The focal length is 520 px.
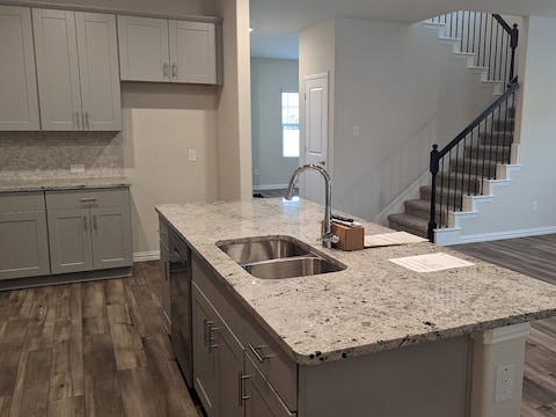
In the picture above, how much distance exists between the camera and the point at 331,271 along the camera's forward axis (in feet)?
7.18

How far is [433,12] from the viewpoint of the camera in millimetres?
5642

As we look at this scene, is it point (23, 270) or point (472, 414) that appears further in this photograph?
point (23, 270)

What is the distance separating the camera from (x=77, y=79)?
471cm

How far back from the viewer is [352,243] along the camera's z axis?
7.40 feet

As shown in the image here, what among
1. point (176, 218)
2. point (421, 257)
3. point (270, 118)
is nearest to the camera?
point (421, 257)

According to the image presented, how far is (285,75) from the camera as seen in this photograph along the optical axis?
1012 centimetres

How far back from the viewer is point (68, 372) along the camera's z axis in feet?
10.2

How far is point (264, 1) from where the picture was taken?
17.2 feet

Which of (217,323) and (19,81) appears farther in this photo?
(19,81)

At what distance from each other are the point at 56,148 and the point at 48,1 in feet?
4.28

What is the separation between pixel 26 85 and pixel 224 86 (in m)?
1.73

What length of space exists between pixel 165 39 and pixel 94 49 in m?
0.63

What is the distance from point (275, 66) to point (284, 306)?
8.98 m

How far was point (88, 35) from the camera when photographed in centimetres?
469

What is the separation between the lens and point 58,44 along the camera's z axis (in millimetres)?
4624

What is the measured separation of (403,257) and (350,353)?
36.5 inches

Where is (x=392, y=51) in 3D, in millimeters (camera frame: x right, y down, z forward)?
(1429, -1964, 6382)

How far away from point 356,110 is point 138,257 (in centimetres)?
310

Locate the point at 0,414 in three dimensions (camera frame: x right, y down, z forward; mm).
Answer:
(-1399, 1040, 2691)

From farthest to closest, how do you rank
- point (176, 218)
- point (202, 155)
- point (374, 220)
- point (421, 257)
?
point (374, 220) → point (202, 155) → point (176, 218) → point (421, 257)

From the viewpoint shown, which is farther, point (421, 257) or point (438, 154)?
point (438, 154)

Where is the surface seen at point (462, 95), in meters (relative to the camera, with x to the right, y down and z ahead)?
(2.53, -1.54, 6.92)
